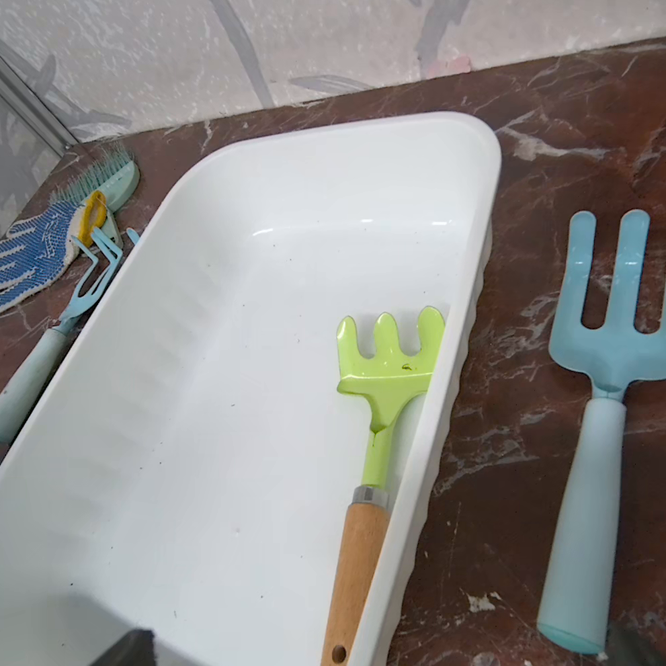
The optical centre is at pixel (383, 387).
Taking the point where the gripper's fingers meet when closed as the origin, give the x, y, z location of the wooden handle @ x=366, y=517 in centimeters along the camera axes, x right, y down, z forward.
(-0.6, 0.8, 13.0)
